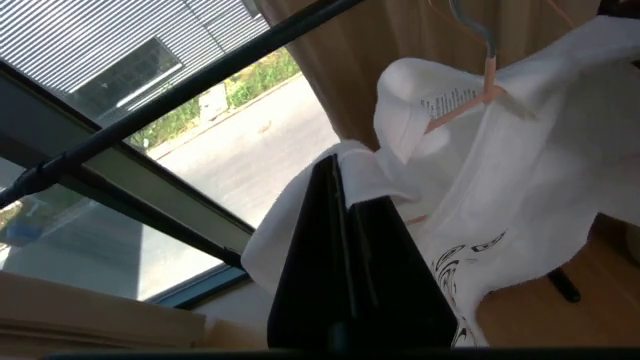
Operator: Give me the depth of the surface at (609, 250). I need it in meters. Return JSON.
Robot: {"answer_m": 1.124}
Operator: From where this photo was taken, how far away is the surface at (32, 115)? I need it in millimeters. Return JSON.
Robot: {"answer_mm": 667}
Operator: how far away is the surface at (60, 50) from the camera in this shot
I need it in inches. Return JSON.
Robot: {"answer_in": 25.8}
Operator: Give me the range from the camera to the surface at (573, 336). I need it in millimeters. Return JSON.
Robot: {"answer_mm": 1045}
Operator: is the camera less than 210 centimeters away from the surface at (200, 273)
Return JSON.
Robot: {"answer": true}
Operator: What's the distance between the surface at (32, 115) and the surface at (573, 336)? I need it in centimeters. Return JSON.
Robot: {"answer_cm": 159.4}
